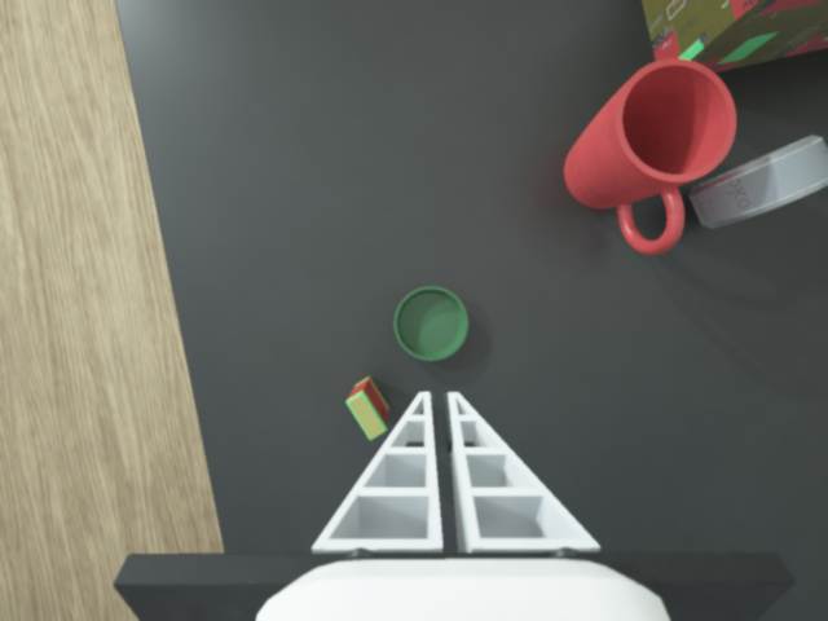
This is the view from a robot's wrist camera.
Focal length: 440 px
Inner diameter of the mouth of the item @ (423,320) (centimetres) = 5.6
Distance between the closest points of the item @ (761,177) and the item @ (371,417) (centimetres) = 28.9
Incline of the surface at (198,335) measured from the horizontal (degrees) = 0
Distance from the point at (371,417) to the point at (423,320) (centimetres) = 10.3
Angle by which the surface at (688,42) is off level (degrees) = 90
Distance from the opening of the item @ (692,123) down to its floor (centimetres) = 9.6
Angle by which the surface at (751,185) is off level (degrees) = 46
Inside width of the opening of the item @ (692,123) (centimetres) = 6.8
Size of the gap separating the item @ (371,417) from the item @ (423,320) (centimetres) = 3.7
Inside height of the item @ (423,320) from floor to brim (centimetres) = 1.3
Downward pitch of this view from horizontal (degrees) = 88
